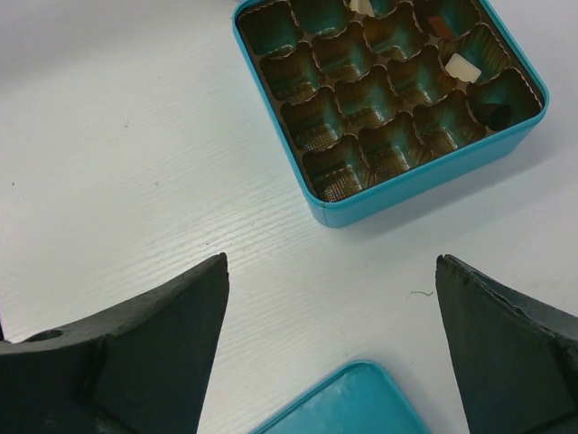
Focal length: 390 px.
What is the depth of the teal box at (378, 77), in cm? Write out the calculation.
Physical size ≈ 18.3 cm
Endpoints: (274, 122), (502, 24)
Size in pixels = √((502 − 274)² + (122 − 24)²) = 248 px
Depth = focal length × physical size / size in pixels = 390 × 18.3 / 248 = 28.8 cm
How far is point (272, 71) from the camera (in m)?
0.303
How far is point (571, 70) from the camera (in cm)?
33.7
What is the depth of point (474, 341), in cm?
10.7
